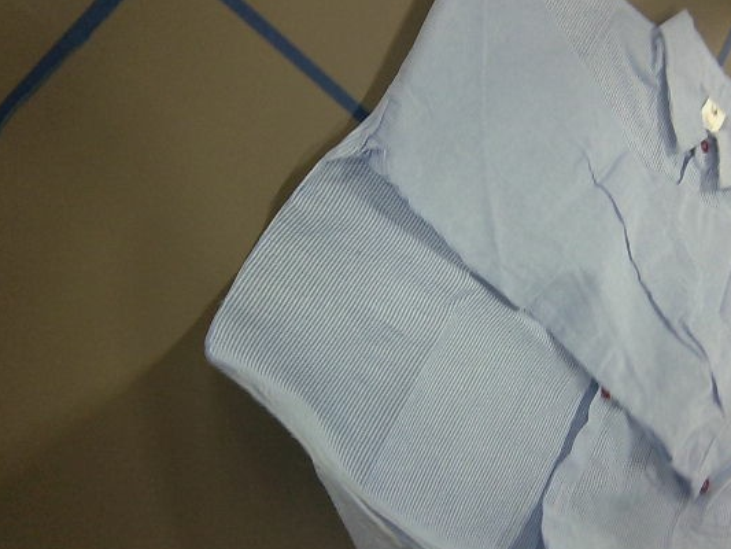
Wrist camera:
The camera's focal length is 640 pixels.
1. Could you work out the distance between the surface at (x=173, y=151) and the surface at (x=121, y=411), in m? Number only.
0.139
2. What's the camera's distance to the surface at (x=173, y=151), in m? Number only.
0.351
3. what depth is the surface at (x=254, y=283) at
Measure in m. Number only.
0.366
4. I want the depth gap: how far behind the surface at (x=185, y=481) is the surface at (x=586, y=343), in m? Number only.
0.114
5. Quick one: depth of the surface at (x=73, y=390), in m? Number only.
0.323
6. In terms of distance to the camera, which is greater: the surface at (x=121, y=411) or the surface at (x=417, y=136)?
surface at (x=417, y=136)
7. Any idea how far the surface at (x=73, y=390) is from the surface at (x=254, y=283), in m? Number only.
0.106
